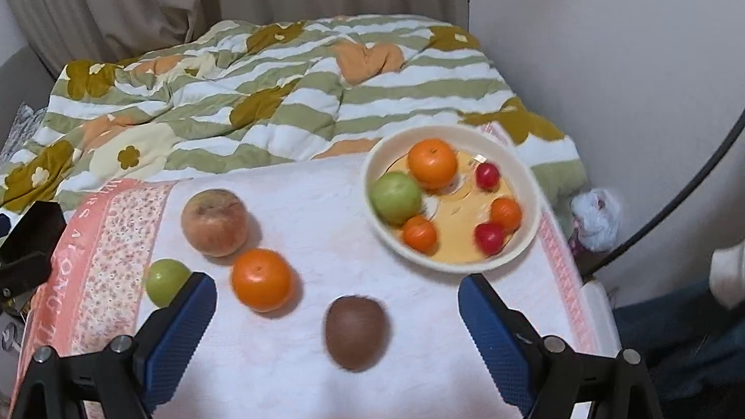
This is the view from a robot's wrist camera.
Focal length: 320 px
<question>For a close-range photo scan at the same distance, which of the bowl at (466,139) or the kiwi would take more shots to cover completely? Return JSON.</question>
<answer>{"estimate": "the bowl"}</answer>
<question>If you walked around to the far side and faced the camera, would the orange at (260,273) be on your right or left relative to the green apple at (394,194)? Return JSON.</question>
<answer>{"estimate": "right"}</answer>
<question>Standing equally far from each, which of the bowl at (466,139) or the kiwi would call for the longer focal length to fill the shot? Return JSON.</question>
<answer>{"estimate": "the kiwi"}</answer>
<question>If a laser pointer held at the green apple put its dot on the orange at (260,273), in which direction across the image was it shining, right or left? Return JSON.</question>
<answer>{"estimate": "left"}</answer>
